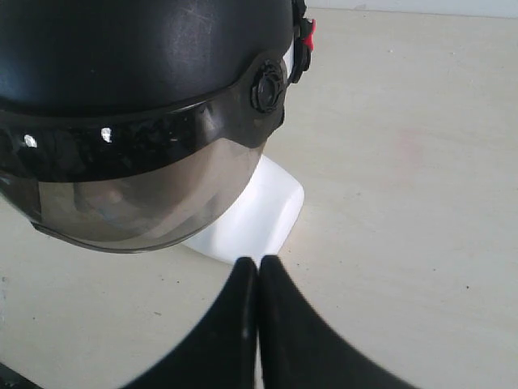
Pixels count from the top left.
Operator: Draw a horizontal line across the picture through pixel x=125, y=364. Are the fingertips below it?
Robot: no
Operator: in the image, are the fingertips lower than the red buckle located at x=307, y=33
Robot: yes
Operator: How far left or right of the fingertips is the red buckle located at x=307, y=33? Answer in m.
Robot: right by 0.045
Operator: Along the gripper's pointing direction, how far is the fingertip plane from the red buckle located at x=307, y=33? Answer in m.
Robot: 0.253
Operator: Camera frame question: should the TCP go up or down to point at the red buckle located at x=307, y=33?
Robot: up
